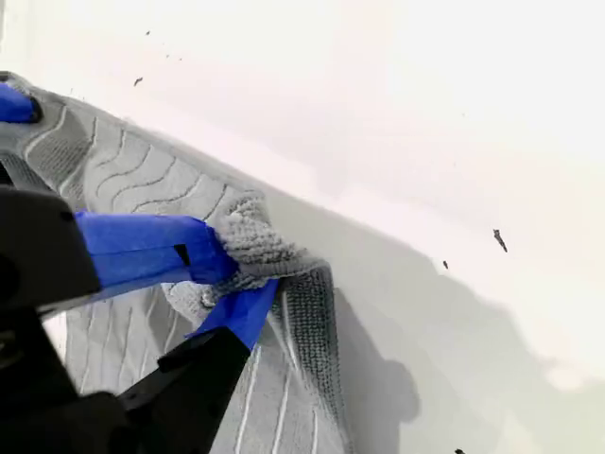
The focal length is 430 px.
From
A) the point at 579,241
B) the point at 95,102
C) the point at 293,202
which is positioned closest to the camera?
the point at 579,241

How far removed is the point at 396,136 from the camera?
19.0cm

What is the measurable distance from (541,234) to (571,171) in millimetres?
24

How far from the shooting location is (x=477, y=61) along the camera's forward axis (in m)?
0.16

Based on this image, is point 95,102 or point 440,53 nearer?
point 440,53

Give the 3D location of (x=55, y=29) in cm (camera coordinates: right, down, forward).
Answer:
(-23.2, -18.2, 39.6)

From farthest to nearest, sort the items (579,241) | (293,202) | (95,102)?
(95,102)
(293,202)
(579,241)

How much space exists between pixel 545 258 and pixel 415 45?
99 mm

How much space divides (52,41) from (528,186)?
0.43 m

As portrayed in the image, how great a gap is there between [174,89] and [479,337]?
24.2cm

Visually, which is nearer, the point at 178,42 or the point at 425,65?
the point at 425,65

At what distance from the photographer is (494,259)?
169mm

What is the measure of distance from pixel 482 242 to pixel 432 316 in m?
0.04

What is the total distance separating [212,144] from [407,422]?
0.622ft

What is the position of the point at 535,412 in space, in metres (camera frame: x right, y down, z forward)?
(0.086, 0.070, 0.161)

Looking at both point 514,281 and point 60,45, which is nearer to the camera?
point 514,281

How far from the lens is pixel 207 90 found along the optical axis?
27.1cm

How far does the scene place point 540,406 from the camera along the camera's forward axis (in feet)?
0.53

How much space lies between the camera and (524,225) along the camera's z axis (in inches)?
6.32

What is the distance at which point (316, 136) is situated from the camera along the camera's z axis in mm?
219

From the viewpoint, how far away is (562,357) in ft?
0.51

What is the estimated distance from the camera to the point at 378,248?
198 millimetres

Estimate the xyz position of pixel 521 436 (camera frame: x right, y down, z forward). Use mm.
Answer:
(82, 80, 164)
